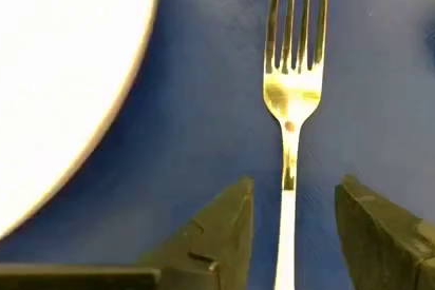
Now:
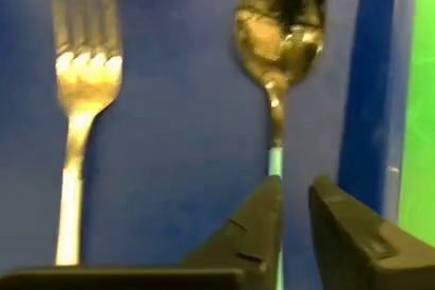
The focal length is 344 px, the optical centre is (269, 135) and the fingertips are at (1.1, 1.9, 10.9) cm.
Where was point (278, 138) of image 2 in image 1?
out of view
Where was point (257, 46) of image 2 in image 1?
out of view
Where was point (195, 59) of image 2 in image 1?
[394, 65]
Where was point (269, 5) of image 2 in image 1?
out of view
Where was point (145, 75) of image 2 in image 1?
[344, 78]
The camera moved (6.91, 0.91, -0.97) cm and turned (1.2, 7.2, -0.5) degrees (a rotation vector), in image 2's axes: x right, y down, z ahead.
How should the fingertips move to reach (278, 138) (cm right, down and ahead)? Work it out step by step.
In image 1: out of view, so can't triangulate
Depth ~ 15.4 cm
Right of the camera = (x - centre x) * depth / focal length = (278 - 269) * 15.4 / 344 = 0.4 cm
Down from the camera = (y - centre y) * depth / focal length = (138 - 135) * 15.4 / 344 = 0.1 cm
From the fingertips = (right, down, depth) - fingertips = (0.4, 0.1, 15.4) - (1.1, 1.9, 10.9) = (-0.7, -1.8, 4.5) cm
Would the fingertips close on that exact spot? no
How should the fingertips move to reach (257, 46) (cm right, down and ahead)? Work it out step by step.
In image 1: out of view, so can't triangulate
Depth ~ 15.7 cm
Right of the camera = (x - centre x) * depth / focal length = (257 - 269) * 15.7 / 344 = -0.5 cm
Down from the camera = (y - centre y) * depth / focal length = (46 - 135) * 15.7 / 344 = -4.1 cm
From the fingertips = (right, down, depth) - fingertips = (-0.5, -4.1, 15.7) - (1.1, 1.9, 10.9) = (-1.6, -6.0, 4.8) cm
Would the fingertips close on that exact spot? no
